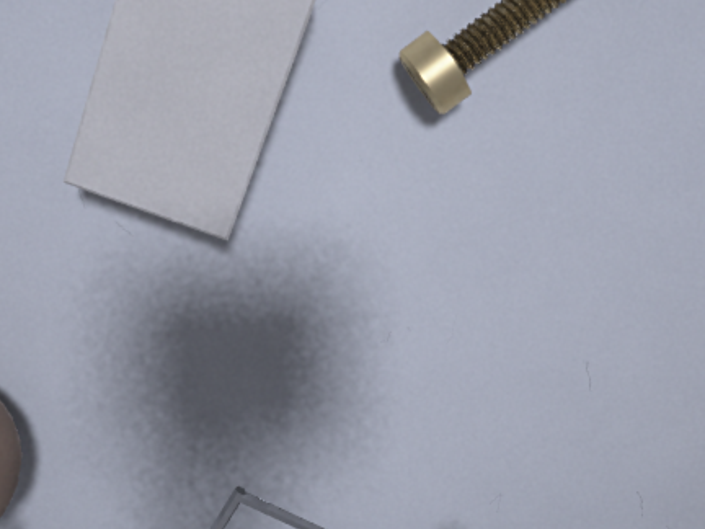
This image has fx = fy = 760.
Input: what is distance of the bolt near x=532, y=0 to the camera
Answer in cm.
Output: 14.4 centimeters
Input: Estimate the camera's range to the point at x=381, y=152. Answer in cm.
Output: 16.2 centimeters
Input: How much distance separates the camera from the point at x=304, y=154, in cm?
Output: 16.1 centimeters
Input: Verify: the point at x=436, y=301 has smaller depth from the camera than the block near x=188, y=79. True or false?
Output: false
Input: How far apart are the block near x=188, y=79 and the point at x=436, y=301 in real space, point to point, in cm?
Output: 7.5 centimeters
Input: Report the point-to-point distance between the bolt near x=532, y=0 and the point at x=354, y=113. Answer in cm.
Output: 4.0 centimeters
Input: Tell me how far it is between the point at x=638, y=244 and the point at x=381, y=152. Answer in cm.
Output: 6.1 centimeters
